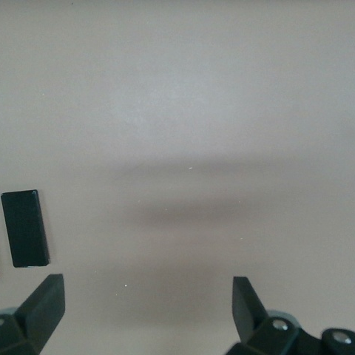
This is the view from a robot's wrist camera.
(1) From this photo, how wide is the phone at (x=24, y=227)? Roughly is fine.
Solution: 8 centimetres
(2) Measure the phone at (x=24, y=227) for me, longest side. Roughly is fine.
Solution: 16 centimetres
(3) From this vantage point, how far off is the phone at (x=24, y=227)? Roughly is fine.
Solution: 57 centimetres
